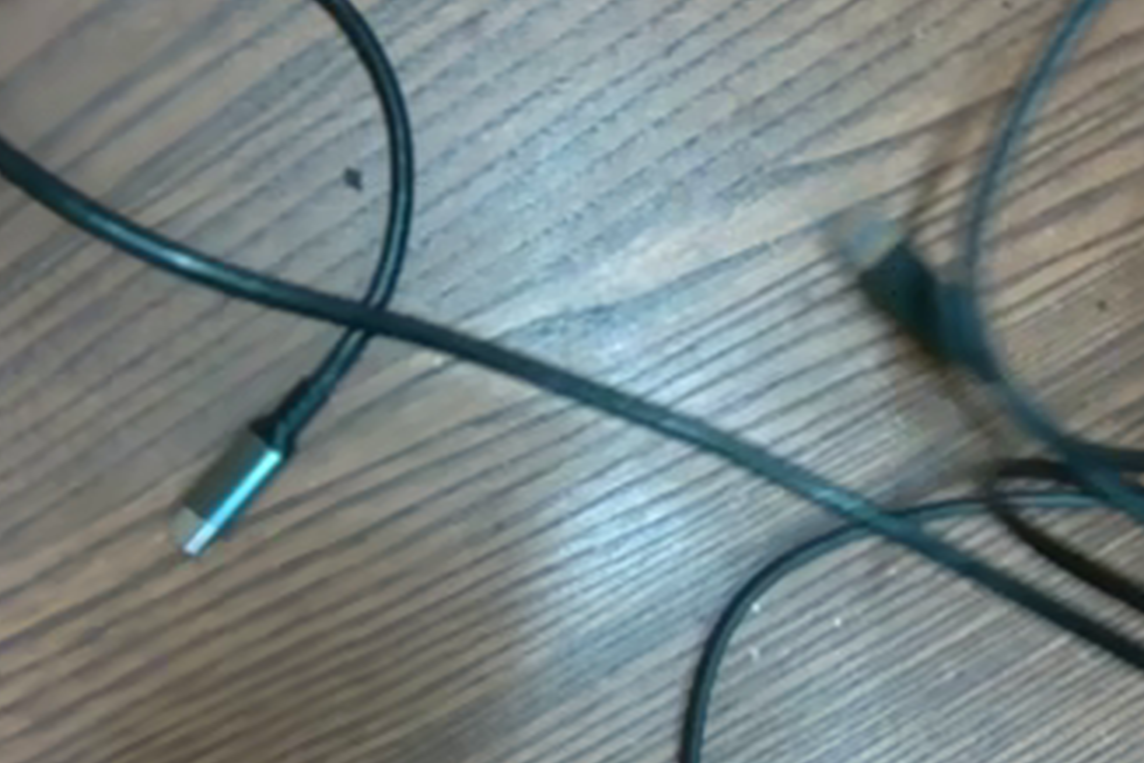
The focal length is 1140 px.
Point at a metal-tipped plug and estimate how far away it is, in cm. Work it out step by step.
Pixel: (232, 481)
Edge pixels: (181, 545), (267, 439)
Size in the image = √((267 - 181)² + (545 - 439)²) = 136 px
Real size ≈ 2.8 cm
Distance from the camera = focal length · real size / size in the image = 1140 · 2.8 / 136 = 23.5 cm
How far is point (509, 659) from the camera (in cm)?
24.6
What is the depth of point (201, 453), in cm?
23.7
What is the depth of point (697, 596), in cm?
25.3
